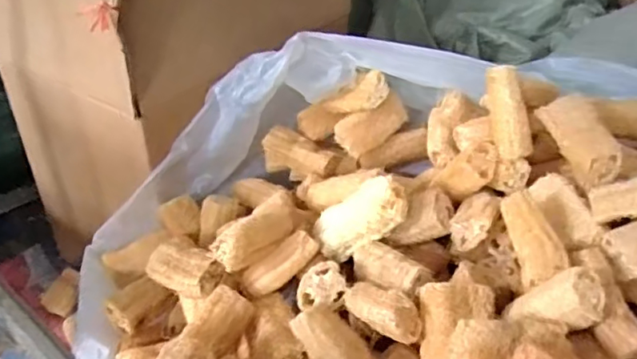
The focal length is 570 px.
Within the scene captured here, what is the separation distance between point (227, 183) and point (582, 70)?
650 millimetres

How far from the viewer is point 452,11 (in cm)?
166.7

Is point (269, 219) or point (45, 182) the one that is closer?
point (269, 219)

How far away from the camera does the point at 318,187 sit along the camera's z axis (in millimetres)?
835

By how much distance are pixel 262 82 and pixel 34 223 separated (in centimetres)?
83.7

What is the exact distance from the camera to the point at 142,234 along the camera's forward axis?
951mm

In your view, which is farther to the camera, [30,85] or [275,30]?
[275,30]

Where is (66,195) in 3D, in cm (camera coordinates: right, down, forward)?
(-50.7, 3.1, 114.1)

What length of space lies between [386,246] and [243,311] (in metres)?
0.194

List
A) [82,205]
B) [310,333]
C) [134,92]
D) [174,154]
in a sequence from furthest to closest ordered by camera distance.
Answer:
[82,205], [174,154], [134,92], [310,333]

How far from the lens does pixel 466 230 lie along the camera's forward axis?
719 millimetres

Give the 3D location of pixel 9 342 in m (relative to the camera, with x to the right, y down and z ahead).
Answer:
(-0.640, 0.337, 1.176)

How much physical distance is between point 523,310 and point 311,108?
0.480 meters

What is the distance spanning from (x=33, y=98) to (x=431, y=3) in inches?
45.20

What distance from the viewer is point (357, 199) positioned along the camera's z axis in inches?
28.89

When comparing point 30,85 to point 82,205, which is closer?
point 30,85

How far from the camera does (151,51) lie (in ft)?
2.874

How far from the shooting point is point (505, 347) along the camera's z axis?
0.548 meters

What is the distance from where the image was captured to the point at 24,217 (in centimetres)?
135.2

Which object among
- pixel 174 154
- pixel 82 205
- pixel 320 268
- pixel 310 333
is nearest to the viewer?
pixel 310 333

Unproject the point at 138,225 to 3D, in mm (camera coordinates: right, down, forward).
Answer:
(-301, 77, 947)

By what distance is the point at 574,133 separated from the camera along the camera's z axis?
0.683 meters

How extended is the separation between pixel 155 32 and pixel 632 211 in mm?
698
